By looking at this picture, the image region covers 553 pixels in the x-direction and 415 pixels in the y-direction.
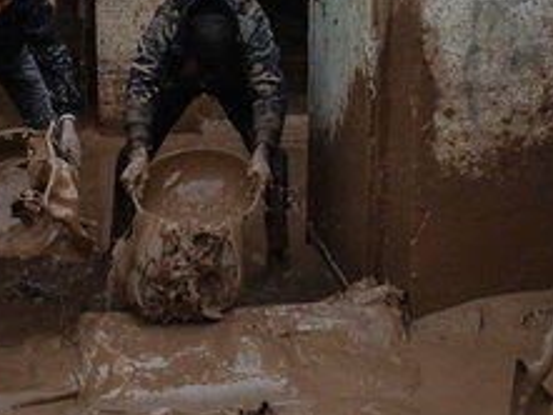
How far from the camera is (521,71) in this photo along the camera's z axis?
3909 mm

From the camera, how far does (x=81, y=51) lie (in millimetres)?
8388

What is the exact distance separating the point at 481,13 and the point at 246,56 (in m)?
1.20

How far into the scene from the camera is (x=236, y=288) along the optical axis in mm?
3971

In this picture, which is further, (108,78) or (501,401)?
(108,78)

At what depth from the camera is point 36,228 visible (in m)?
4.22

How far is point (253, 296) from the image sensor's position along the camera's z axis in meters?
4.85

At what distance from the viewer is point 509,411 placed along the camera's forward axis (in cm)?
356

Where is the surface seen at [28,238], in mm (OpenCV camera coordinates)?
(-881, 109, 4207)

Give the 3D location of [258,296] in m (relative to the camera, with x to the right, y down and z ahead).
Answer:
(-0.07, 0.36, 4.86)

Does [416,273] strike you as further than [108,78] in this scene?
No

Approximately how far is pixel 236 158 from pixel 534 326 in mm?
1229

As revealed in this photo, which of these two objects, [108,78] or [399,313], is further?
[108,78]

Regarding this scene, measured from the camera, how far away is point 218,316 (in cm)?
394

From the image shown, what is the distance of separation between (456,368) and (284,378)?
573 millimetres

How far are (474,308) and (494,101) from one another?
0.74 meters

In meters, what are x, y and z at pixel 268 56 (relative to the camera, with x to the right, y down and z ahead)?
(-0.03, -0.61, 4.69)

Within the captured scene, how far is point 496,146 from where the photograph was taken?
3963 mm

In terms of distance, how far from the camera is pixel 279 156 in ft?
16.2

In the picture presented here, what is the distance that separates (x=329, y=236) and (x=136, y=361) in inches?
56.9

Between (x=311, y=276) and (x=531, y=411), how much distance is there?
1.93 metres
